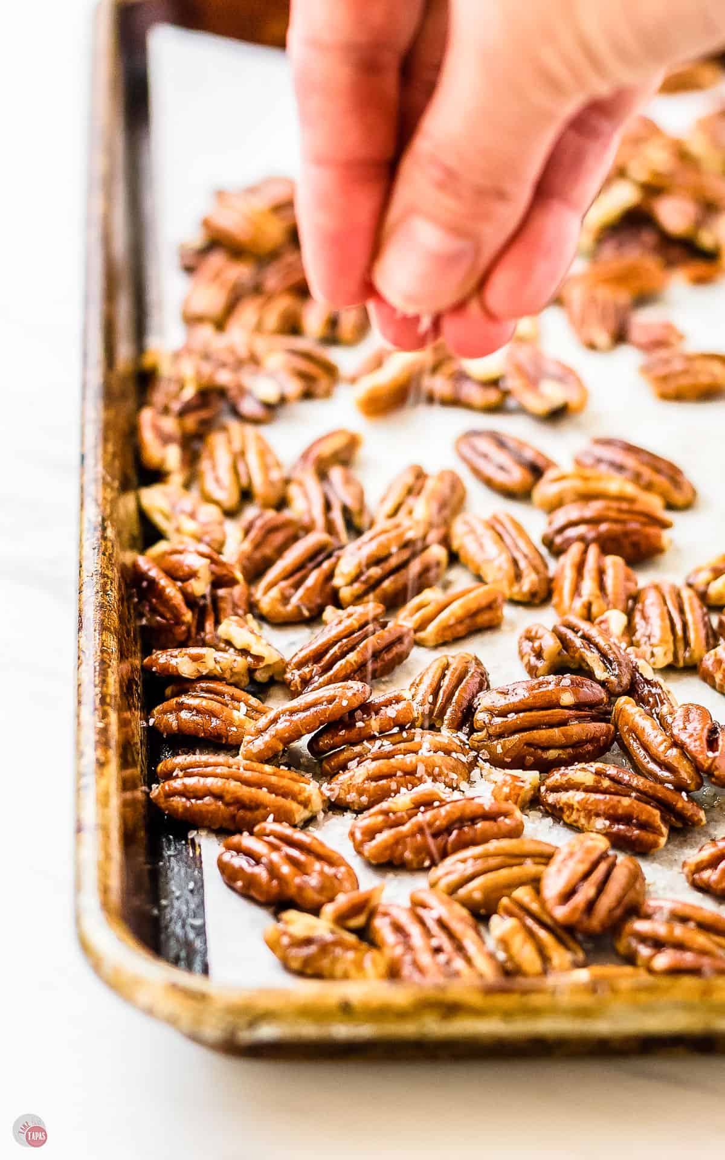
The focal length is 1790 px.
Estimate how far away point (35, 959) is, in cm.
33.4
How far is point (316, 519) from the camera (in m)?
0.418
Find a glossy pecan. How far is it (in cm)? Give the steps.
Pixel: (429, 826)
Edges: (350, 838), (520, 814)
Span in the image = sqrt((520 - 350)^2 + (838 - 814)^2) = 172 px
Real span ≈ 3.2 cm
Depth = focal length * real span / span in the image = 1790 * 3.2 / 172 = 33.3 cm
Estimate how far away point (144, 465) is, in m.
0.437
